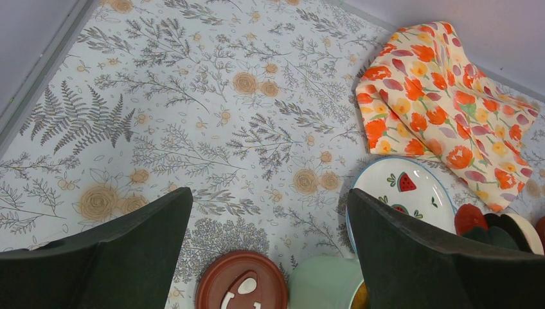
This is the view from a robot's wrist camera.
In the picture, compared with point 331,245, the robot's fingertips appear higher.
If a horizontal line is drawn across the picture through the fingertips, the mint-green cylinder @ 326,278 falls below it.
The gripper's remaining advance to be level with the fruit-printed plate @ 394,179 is 19 centimeters.
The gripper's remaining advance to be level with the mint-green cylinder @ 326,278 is 1 centimeter.
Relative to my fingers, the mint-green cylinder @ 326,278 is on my right.
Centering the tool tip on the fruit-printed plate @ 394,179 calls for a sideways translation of 20 centimeters to the right.
